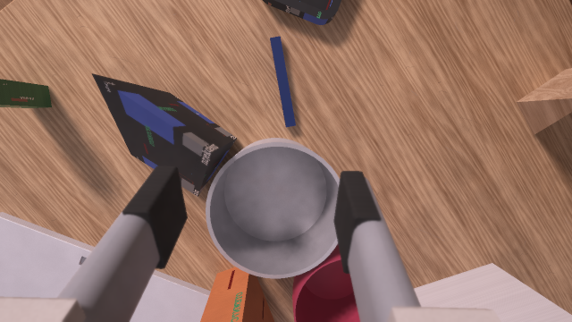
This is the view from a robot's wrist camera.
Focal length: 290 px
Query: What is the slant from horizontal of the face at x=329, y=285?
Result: ~0°
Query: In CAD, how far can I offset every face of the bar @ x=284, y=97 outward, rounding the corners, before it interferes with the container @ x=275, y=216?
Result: ~1.0 centimeters
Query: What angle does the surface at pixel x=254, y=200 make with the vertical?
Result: ~90°
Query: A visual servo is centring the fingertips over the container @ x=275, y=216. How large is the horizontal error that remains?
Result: ~3.8 centimeters
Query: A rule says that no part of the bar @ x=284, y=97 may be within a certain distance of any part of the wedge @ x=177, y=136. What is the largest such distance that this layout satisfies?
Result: ~4.6 centimeters
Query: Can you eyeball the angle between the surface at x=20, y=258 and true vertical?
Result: ~90°
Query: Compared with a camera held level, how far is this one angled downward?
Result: ~81°
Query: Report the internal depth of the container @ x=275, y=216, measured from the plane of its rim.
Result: ~5.8 centimeters
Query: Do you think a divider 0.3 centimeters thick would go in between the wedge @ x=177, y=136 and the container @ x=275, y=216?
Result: Yes
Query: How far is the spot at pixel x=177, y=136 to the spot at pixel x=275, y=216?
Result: ~13.9 centimeters
